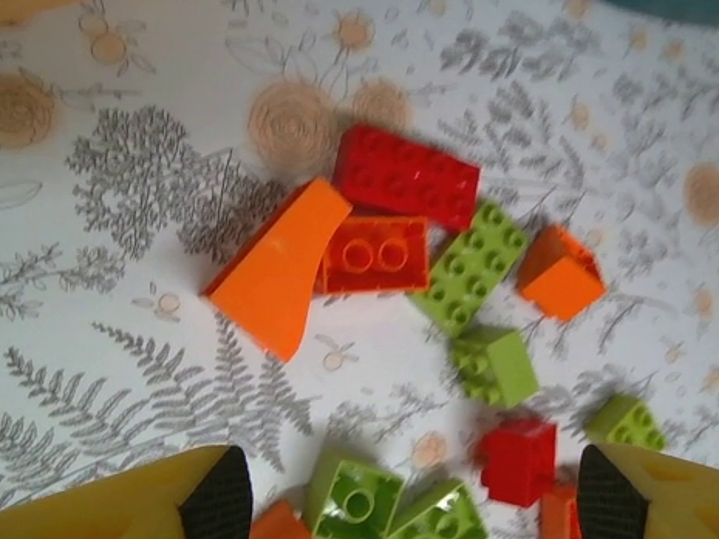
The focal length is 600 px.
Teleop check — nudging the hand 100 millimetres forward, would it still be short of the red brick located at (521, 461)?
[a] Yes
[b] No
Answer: a
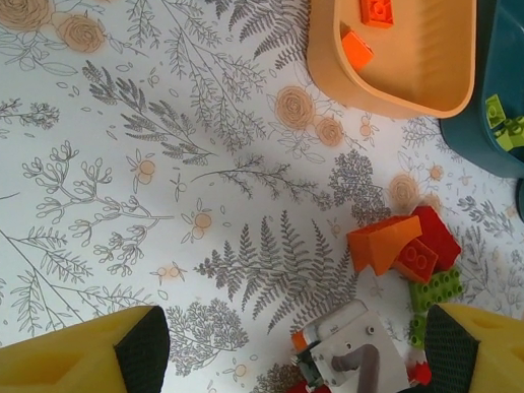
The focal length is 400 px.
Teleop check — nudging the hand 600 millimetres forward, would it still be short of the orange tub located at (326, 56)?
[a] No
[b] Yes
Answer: a
